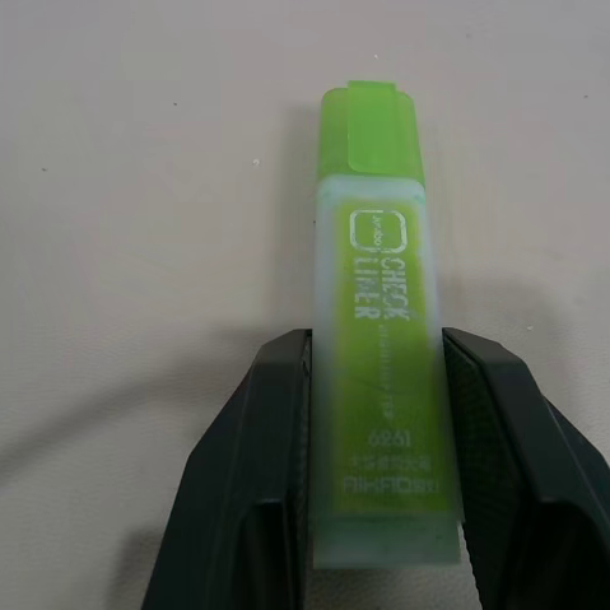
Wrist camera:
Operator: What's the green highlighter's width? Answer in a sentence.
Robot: A grasp on the green highlighter requires a jaw opening of about 2.3 cm.
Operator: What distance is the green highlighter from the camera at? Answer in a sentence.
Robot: In camera coordinates, the green highlighter has a depth of 8.7 cm.
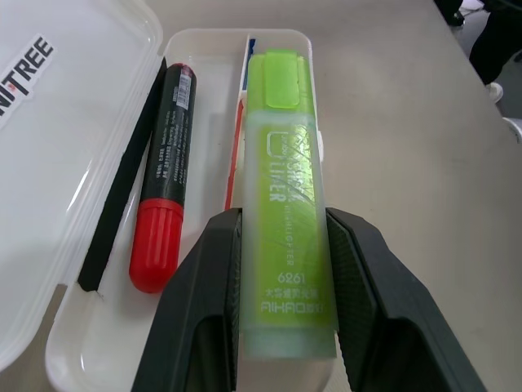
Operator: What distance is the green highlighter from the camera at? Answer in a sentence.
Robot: In camera coordinates, the green highlighter has a depth of 9.1 cm.
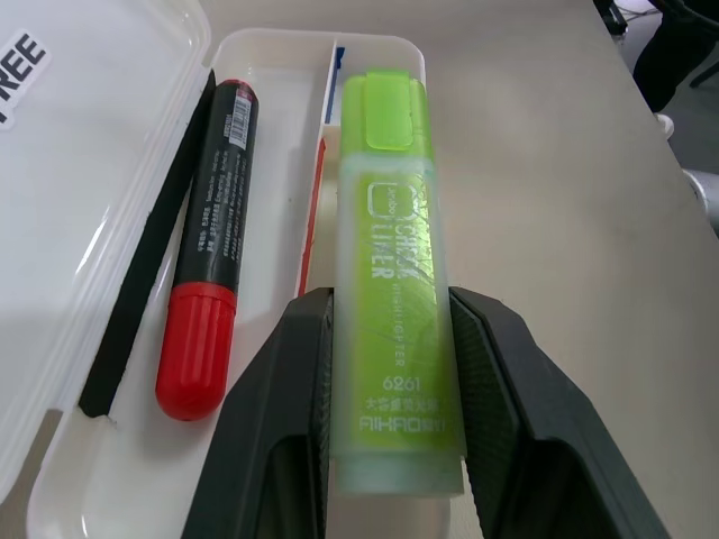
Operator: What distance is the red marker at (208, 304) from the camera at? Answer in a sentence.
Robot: In camera coordinates, the red marker at (208, 304) has a depth of 11.7 cm.
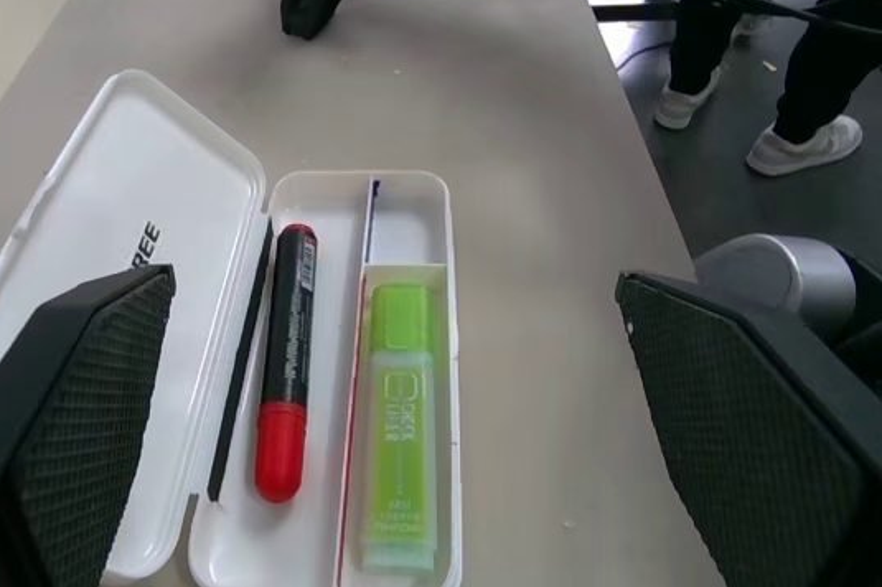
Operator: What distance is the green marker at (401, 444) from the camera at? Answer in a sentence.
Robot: In camera coordinates, the green marker at (401, 444) has a depth of 22.9 cm.
